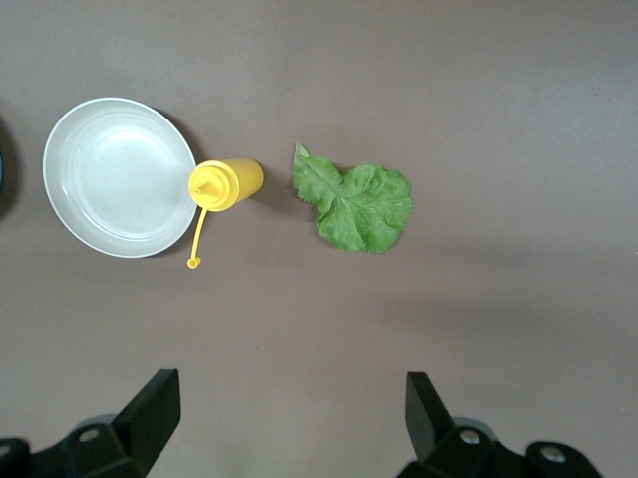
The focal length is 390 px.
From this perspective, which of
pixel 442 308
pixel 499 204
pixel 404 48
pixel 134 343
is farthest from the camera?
pixel 134 343

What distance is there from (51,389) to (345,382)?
0.45 metres

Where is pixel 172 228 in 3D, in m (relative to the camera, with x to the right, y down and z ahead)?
(-0.191, -0.016, 0.496)

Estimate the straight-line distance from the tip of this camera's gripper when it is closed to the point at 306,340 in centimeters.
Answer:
38.7

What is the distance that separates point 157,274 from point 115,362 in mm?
160

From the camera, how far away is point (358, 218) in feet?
1.59

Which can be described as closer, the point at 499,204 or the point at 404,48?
the point at 404,48

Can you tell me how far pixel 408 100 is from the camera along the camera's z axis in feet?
1.51

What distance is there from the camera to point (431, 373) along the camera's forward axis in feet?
1.79

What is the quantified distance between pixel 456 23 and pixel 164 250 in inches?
18.02

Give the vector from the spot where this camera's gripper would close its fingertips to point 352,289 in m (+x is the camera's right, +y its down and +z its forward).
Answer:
(0.052, 0.006, 0.357)

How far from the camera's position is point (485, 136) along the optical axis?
465 mm

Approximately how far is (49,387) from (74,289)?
173mm

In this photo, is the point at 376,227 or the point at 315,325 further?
the point at 315,325

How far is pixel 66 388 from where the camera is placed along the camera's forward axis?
58.0cm

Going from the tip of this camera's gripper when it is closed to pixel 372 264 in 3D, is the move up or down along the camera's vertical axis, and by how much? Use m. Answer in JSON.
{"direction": "up", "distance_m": 0.028}

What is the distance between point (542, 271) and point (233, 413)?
1.581 feet

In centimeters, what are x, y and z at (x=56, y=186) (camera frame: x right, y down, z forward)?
(-33.6, -6.9, 48.4)

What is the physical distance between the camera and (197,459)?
23.65 inches

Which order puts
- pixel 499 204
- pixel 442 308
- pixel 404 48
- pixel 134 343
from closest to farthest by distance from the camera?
pixel 404 48 → pixel 499 204 → pixel 442 308 → pixel 134 343

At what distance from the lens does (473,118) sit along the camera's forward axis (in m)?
0.46

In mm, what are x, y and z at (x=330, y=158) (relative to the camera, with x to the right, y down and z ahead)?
(11, -102, 481)

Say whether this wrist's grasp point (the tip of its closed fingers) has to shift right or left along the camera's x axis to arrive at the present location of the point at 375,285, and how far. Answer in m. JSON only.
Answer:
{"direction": "right", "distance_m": 0.083}

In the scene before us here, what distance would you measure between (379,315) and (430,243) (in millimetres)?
119

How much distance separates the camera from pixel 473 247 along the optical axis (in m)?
0.50

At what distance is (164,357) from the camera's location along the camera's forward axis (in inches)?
22.04

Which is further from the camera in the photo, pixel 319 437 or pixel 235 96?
pixel 319 437
